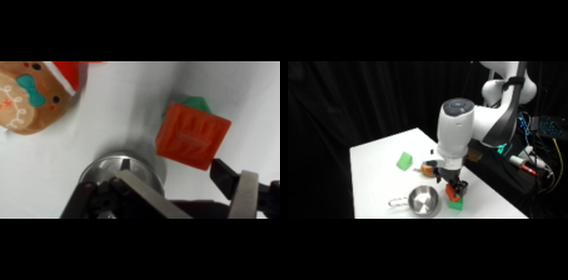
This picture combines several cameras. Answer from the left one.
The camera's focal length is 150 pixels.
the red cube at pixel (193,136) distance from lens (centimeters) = 14.9
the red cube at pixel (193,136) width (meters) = 0.058
